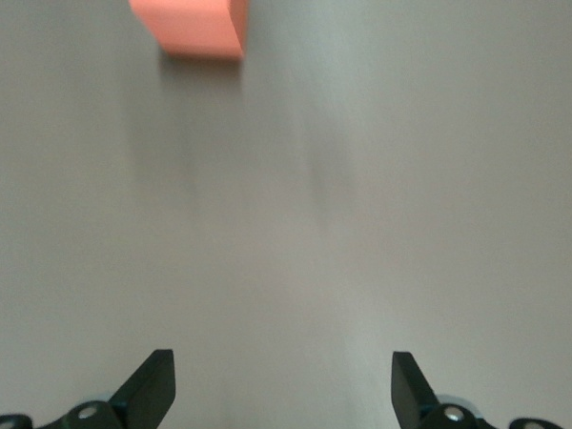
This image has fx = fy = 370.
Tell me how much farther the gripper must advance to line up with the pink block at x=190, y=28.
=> About 4.2 inches.
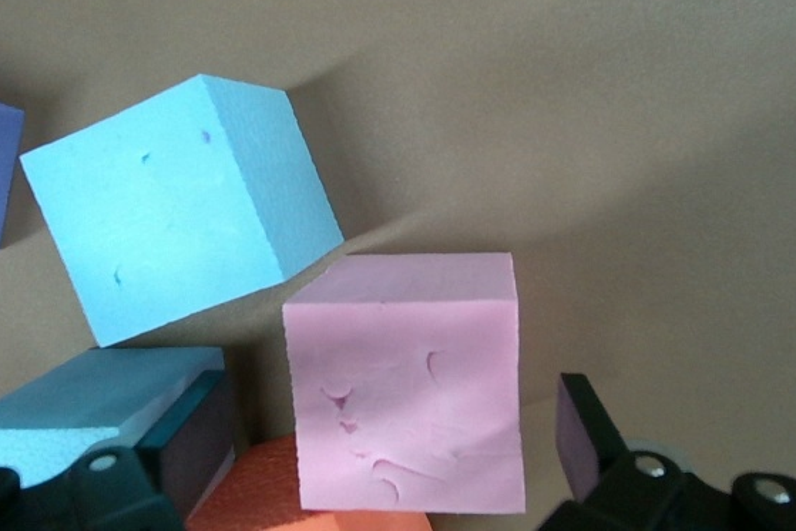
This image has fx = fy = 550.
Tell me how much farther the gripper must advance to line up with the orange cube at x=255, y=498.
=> About 0.4 inches.
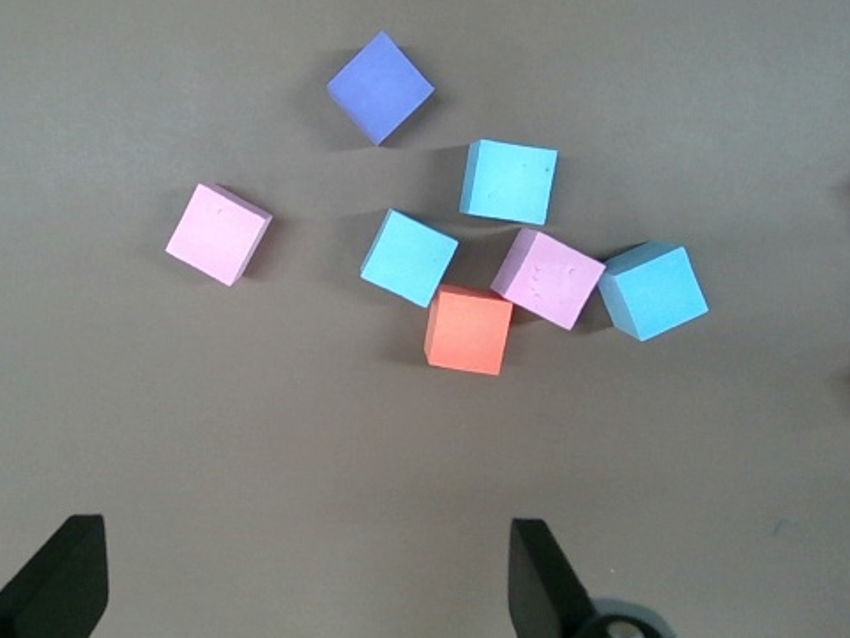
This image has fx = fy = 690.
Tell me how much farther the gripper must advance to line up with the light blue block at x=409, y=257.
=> About 15.6 inches.
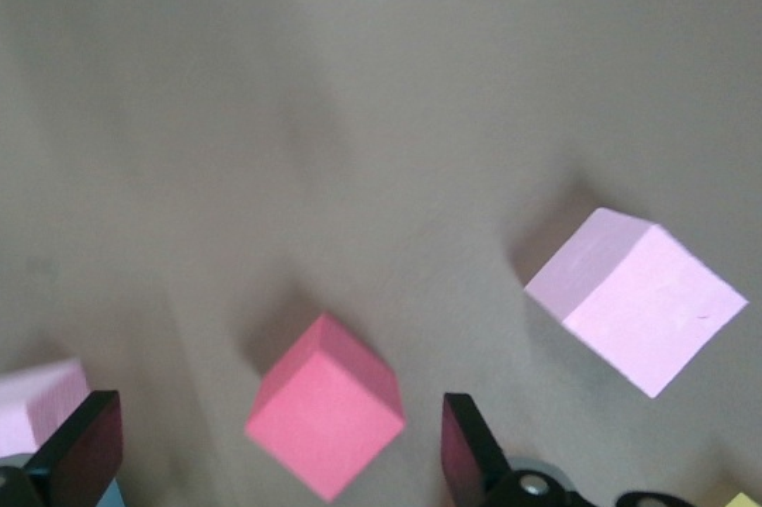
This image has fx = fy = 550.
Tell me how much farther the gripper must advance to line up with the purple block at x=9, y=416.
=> About 4.5 inches.
